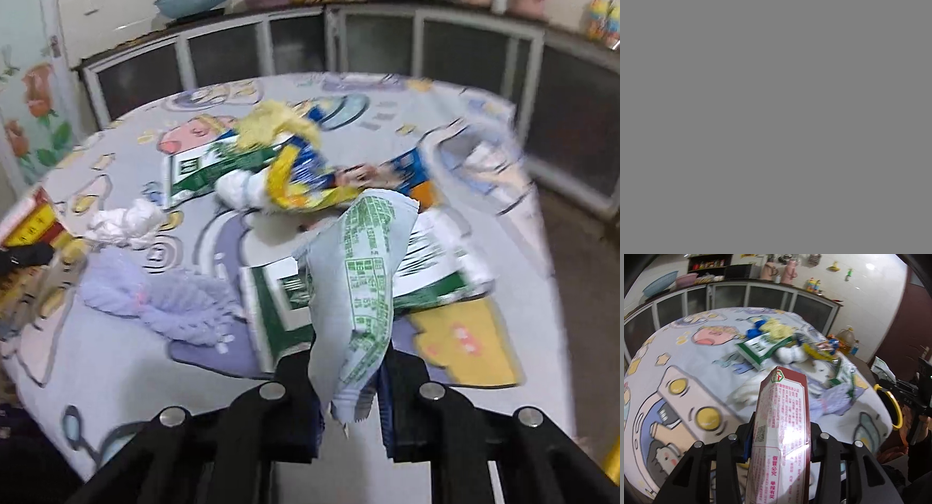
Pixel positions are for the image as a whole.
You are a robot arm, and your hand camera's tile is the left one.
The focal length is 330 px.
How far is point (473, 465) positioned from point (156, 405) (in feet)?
0.633

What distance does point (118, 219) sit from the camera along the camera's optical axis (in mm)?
283

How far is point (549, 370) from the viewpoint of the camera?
0.168 m

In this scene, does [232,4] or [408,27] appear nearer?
[408,27]

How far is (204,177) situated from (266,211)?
0.286ft

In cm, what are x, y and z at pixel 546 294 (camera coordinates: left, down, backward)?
(-19.7, 3.8, -22.0)

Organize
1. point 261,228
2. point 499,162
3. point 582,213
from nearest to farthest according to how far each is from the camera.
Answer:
1. point 261,228
2. point 499,162
3. point 582,213

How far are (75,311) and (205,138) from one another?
1.112 ft

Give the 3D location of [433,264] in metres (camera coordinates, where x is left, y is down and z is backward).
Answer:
(-0.089, 0.009, -0.225)

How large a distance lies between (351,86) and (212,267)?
20.13 inches

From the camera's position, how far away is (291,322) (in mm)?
199

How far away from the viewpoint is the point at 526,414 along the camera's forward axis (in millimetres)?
60

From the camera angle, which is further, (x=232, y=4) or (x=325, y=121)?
(x=232, y=4)

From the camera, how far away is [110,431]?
0.533 ft

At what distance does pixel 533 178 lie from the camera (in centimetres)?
108.2

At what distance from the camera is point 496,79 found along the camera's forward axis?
995 millimetres

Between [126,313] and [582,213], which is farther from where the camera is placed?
[582,213]

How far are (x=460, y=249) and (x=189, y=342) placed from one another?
209 mm

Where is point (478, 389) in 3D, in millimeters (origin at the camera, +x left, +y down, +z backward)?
(-100, 85, -167)

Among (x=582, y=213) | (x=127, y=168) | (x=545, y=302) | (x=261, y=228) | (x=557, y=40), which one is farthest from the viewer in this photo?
(x=582, y=213)

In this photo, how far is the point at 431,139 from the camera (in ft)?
1.349

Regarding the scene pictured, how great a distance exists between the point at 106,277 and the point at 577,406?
94.9 centimetres

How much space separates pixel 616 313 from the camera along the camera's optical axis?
0.682m
